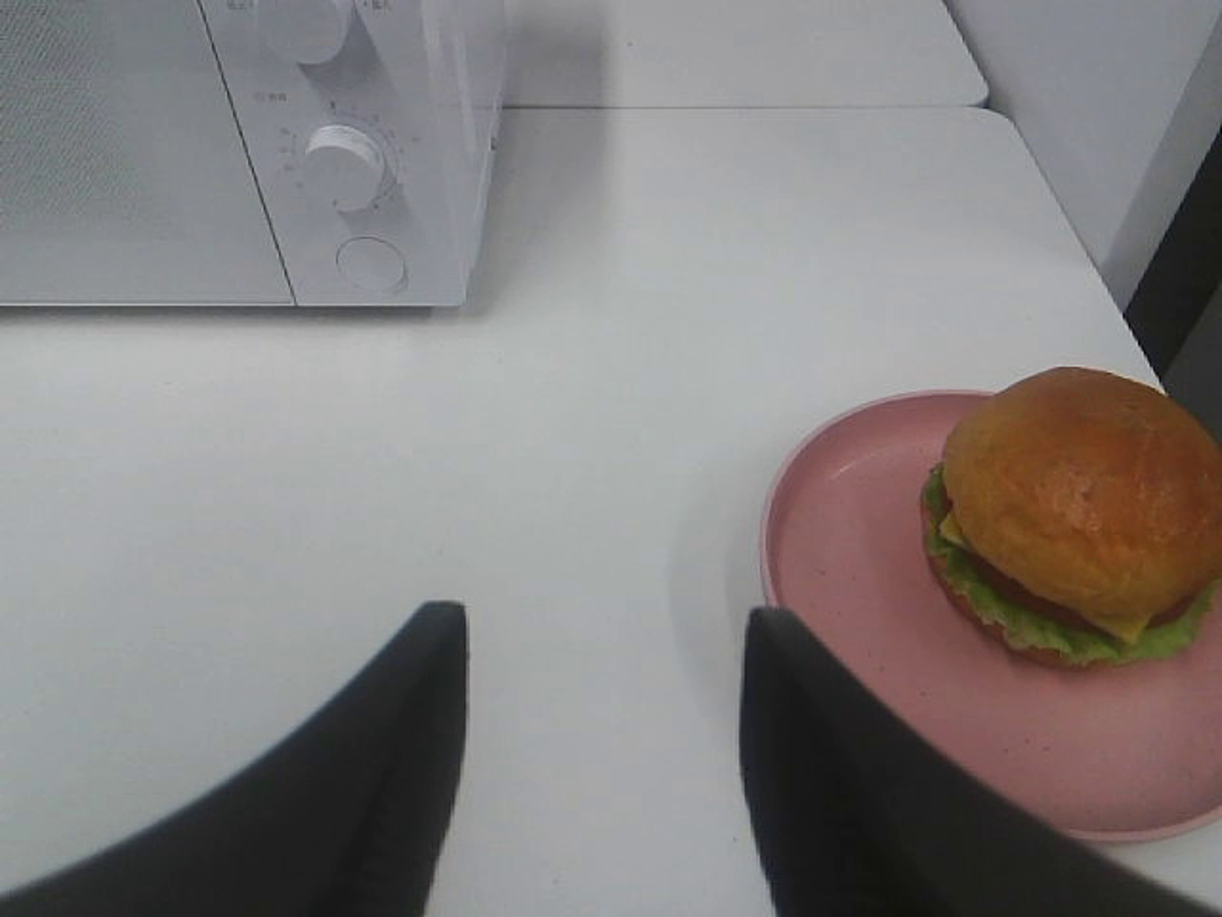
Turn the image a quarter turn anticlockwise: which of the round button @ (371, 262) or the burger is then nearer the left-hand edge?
The round button.
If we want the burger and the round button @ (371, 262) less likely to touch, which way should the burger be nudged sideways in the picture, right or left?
Right.
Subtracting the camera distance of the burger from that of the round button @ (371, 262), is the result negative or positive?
Positive.
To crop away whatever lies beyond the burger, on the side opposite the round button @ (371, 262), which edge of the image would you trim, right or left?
Right.
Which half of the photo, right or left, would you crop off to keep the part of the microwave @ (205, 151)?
Right.
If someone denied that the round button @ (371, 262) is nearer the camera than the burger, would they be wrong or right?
Right.
